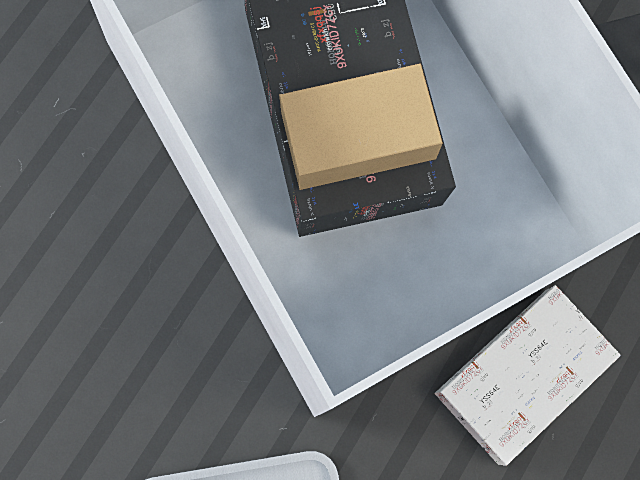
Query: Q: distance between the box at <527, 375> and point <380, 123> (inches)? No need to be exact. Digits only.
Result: 10
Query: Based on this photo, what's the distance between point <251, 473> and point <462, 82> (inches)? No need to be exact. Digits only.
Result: 16
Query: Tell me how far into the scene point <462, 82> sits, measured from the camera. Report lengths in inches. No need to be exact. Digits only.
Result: 35
